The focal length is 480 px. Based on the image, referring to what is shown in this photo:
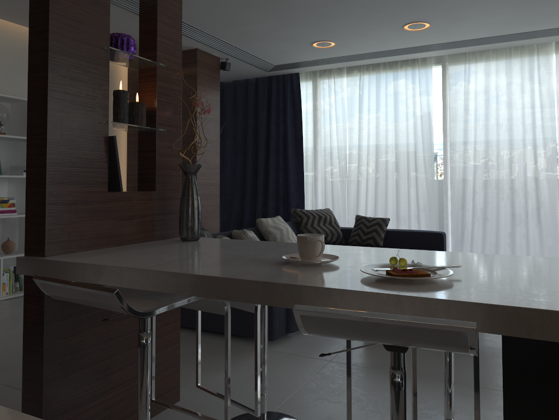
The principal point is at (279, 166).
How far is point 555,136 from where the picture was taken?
5220 mm

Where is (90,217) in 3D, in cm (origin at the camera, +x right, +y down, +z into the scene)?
(-71, 19, 181)

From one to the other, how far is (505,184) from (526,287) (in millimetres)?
4766

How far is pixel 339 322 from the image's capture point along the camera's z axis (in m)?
1.02

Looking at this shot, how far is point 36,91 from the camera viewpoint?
1.69m

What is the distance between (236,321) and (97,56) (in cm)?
197

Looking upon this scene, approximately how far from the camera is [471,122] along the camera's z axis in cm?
566

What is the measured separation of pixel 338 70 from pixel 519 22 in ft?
7.86

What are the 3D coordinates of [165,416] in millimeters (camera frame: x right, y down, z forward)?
(-498, 1086, 2098)

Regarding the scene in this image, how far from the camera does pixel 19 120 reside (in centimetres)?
458

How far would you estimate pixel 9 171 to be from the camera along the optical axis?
4636 mm

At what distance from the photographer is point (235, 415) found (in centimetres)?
211

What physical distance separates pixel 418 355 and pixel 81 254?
6.77 ft

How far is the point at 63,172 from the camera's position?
1.71 m

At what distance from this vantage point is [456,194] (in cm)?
569

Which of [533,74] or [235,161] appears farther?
[235,161]

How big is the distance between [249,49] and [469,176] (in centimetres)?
294

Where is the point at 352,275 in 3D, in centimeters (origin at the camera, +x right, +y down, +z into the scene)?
(20, 29, 129)

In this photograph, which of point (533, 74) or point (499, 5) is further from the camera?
point (533, 74)

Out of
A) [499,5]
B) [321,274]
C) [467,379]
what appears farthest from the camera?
[499,5]

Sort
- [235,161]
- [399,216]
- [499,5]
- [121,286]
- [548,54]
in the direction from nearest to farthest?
[121,286]
[499,5]
[548,54]
[399,216]
[235,161]

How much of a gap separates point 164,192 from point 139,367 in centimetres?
86

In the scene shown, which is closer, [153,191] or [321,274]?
[321,274]
